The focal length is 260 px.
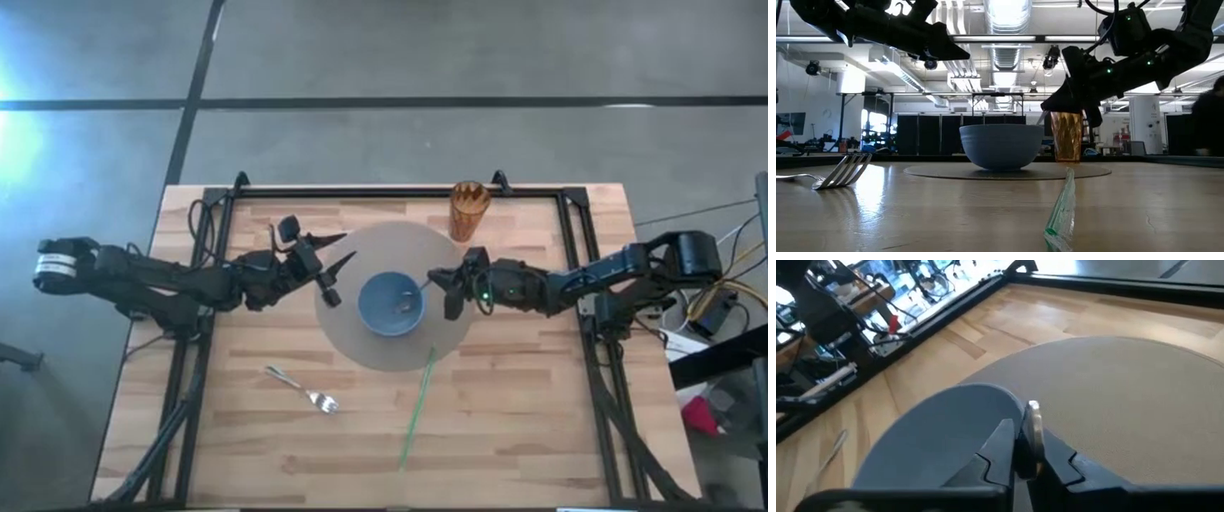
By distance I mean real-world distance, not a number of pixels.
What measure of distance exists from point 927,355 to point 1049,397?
30.1cm

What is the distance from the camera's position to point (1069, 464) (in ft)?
0.224

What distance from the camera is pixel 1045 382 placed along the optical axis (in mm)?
306

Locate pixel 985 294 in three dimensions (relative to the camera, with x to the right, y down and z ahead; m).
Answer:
(-0.032, -0.209, 0.602)

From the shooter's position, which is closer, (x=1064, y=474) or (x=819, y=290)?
(x=1064, y=474)

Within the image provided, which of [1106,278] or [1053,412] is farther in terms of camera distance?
[1106,278]

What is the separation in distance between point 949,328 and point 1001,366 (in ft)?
0.790

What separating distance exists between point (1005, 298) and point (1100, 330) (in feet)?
0.881

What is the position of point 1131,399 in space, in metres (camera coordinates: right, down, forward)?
(0.120, 0.012, 0.239)

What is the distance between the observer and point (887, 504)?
0.109 ft

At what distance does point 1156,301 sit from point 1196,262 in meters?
2.066

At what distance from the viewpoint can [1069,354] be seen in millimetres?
326

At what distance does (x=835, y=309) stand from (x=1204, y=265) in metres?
2.231

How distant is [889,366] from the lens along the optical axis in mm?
552

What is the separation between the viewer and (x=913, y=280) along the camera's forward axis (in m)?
3.885

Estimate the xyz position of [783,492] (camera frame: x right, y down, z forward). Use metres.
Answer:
(-0.309, 0.152, 0.369)

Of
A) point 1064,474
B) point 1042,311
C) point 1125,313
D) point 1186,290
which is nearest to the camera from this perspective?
point 1064,474

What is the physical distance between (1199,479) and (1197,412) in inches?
2.26

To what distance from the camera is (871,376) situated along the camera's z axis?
0.543m

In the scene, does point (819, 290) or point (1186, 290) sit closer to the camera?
point (1186, 290)

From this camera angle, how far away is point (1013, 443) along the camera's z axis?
0.083 meters

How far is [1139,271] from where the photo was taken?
208.5 cm

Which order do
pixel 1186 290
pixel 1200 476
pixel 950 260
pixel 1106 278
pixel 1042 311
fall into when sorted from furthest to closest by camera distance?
pixel 950 260 > pixel 1042 311 > pixel 1106 278 > pixel 1186 290 > pixel 1200 476
